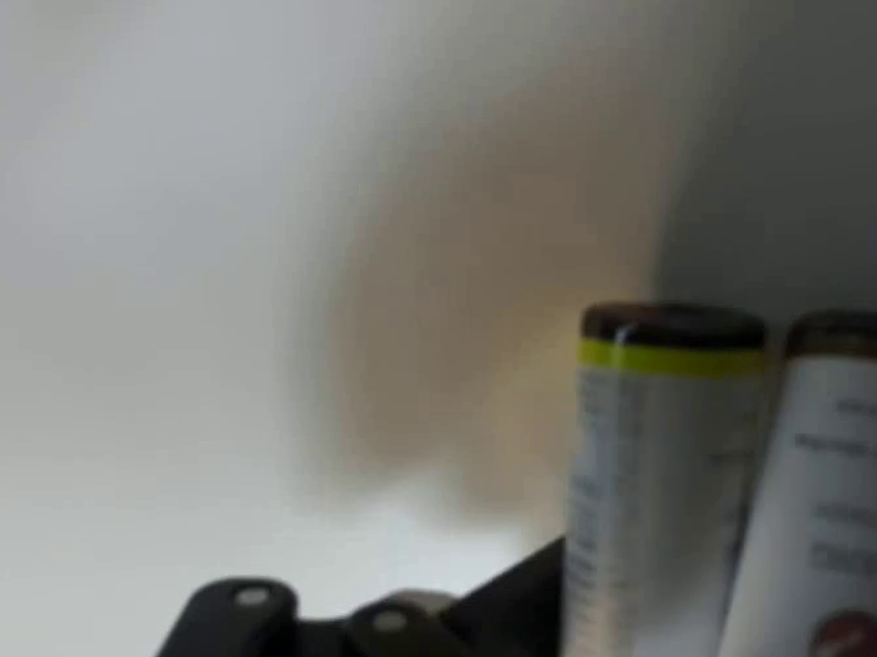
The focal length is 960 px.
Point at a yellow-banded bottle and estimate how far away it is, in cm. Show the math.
Position in the image: (660, 537)
Opposite edges: (566, 527), (736, 539)
Size in the image = √((736 − 566)² + (539 − 527)²) = 170 px
Actual size ≈ 2.2 cm
Depth = focal length × actual size ÷ size in the image = 960 × 2.2 ÷ 170 = 12.4 cm
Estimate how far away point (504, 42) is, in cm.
12.6
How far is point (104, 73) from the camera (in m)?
0.139
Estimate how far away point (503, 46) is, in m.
0.126
